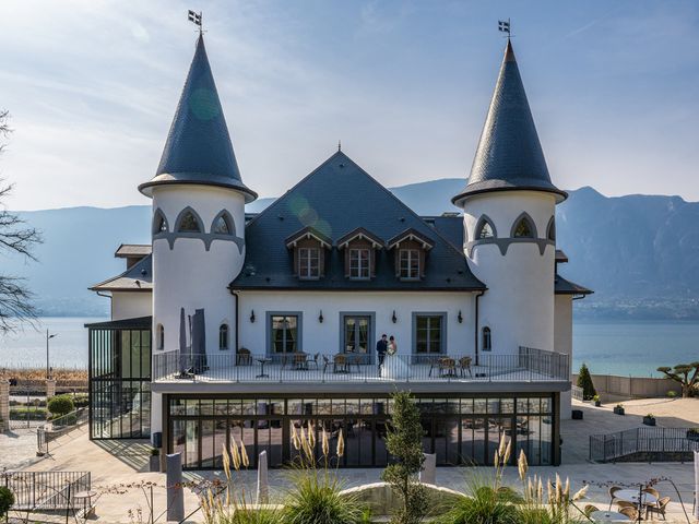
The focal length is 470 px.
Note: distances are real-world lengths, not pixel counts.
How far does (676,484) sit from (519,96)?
15820mm

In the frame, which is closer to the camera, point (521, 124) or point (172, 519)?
point (172, 519)

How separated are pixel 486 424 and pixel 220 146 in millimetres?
15015

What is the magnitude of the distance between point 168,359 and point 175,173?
286 inches

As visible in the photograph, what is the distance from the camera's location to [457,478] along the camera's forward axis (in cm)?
1529

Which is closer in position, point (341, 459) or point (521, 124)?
point (341, 459)

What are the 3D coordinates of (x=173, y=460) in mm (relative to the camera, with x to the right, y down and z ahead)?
(-4703, 5285, 12625)

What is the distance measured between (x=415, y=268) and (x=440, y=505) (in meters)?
11.4

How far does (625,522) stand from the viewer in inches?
366

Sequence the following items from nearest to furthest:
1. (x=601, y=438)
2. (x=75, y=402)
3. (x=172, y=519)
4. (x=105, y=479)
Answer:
1. (x=172, y=519)
2. (x=105, y=479)
3. (x=601, y=438)
4. (x=75, y=402)

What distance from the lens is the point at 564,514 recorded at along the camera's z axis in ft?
25.5

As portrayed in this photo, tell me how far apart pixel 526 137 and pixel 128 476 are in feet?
65.7

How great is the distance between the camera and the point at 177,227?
18656 millimetres

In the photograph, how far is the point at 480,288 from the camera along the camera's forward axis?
19.5 metres

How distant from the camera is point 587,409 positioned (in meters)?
25.8

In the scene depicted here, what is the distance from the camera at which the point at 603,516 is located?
34.0ft

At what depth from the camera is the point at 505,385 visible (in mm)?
16312

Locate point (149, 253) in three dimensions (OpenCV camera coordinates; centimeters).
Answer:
(-1073, -44, 2534)

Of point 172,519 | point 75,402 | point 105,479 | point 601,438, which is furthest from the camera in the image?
point 75,402

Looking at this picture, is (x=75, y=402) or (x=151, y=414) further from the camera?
(x=75, y=402)

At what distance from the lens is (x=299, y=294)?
19.5m

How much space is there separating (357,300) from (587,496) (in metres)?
10.2

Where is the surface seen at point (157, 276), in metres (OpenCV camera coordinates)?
(-7.63, 0.59, 18.86)
